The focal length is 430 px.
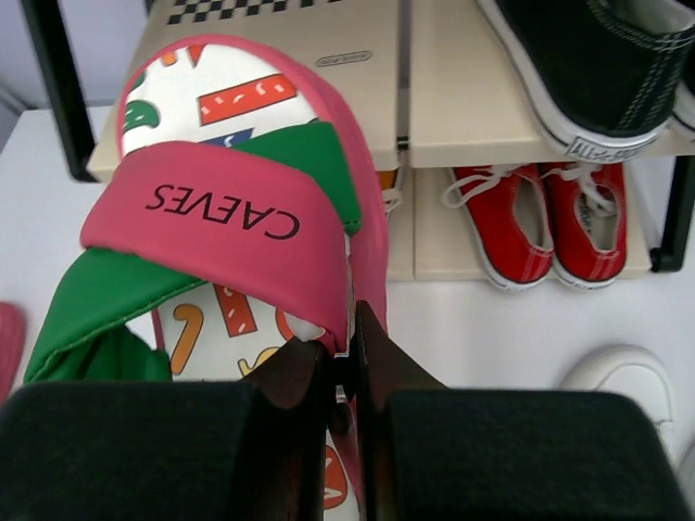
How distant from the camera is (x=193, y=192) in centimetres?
12.7

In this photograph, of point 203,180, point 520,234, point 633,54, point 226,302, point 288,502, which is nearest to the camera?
point 288,502

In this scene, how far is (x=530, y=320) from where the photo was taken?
43.7cm

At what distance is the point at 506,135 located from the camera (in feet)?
0.847

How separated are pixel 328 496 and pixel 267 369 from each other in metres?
0.087

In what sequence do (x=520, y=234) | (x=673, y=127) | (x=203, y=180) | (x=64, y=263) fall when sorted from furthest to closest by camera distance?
(x=64, y=263) → (x=520, y=234) → (x=673, y=127) → (x=203, y=180)

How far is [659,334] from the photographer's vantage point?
1.342 ft

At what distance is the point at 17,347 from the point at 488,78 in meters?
0.608

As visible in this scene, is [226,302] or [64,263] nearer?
[226,302]

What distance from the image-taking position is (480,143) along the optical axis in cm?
26.1

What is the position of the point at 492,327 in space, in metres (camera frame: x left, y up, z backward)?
(-0.149, -0.070, -0.441)

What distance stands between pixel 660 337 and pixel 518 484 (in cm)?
48.1

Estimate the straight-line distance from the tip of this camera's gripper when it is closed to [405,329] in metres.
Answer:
0.318

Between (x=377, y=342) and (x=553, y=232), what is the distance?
0.359 m

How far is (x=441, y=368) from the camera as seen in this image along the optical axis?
0.433 metres

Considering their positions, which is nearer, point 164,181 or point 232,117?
point 164,181

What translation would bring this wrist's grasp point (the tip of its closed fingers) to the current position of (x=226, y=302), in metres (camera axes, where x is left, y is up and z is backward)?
(0.046, 0.001, -0.020)

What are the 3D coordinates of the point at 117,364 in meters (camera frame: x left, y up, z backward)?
(0.079, -0.036, -0.145)

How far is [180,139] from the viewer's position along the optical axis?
0.563ft

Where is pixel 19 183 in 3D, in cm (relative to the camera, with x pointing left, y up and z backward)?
(51.7, 11.9, -65.9)

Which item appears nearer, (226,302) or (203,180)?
(203,180)

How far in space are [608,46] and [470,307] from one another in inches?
11.61

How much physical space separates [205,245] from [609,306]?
1.440ft

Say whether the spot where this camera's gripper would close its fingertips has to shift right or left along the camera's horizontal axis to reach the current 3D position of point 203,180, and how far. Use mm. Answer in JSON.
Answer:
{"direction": "left", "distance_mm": 42}

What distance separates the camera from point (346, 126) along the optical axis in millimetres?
178

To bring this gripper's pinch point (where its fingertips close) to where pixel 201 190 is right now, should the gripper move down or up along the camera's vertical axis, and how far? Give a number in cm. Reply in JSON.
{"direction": "up", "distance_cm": 3.9}

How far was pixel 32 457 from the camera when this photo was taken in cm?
3.1
